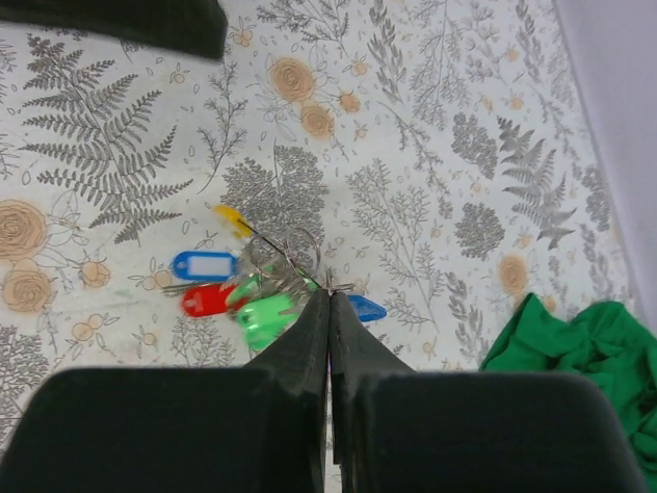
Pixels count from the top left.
Please report the distance between the lens and the spot at pixel (138, 189). Tell me briefly.
=> 0.294 m.
Please report the distance between the lens and the spot at pixel (258, 271). Tell me briefly.
=> 0.315 m.
Please report the distance between the lens and the spot at pixel (367, 199). Tell me briefly.
=> 0.363 m.
Please report the distance between the lens and the spot at pixel (343, 74). Tell me briefly.
=> 0.371 m.
Please report the distance between the lens and the spot at pixel (318, 257). Tell me briefly.
=> 0.339 m.
Please report the distance between the lens and the spot at pixel (503, 104). Tell me briefly.
=> 0.441 m.
